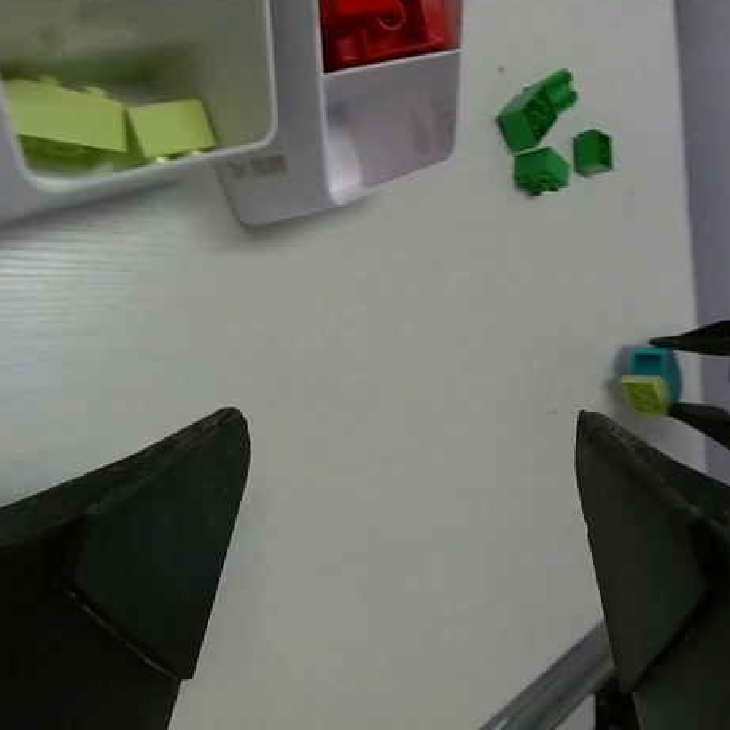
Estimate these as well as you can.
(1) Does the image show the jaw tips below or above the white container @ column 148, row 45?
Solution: below
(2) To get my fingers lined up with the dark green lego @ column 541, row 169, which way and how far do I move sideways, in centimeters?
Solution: 8.6 centimeters right
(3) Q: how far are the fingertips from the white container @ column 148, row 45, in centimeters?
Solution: 18.1 centimeters
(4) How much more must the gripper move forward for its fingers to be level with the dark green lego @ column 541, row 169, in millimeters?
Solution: 326 millimeters
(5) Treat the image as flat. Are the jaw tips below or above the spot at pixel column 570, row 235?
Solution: below
